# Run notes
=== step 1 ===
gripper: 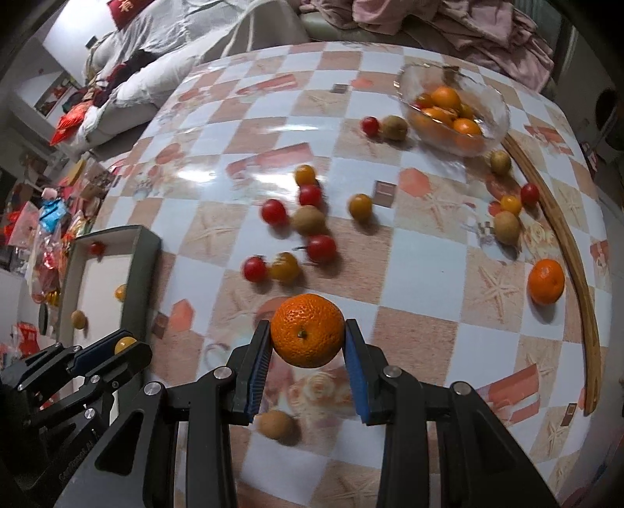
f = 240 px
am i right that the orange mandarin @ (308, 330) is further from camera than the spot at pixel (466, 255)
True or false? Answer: False.
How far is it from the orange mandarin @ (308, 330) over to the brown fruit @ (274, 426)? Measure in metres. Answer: 0.095
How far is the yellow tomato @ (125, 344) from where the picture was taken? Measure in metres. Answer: 0.124
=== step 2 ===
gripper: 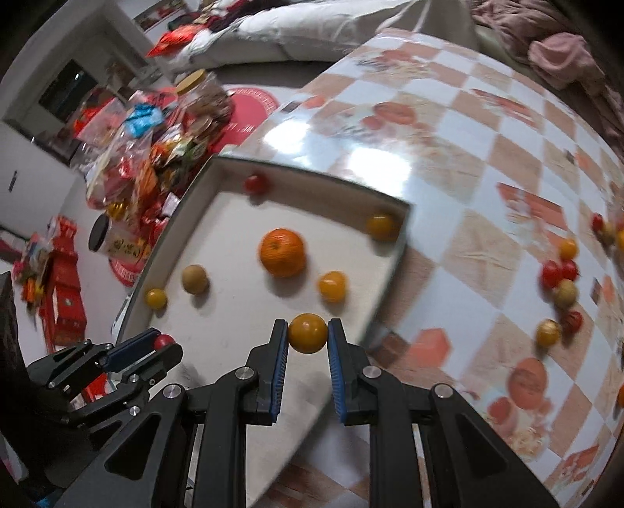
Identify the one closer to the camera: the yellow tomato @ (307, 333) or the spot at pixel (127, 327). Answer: yellow tomato @ (307, 333)
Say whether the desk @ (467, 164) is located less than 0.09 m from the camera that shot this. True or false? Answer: False.
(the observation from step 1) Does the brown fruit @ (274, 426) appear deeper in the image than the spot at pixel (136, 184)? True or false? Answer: False.
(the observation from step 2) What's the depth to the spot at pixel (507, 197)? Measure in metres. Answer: 0.157
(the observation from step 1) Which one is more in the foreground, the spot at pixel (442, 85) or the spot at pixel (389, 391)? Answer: spot at pixel (389, 391)
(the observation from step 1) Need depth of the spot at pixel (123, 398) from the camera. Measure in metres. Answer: 0.157
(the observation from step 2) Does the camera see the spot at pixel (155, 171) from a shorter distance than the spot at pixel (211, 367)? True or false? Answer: False.
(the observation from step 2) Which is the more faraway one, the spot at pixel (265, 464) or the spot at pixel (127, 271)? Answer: spot at pixel (127, 271)
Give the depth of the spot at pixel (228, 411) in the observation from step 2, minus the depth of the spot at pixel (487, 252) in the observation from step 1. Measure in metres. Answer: -0.098
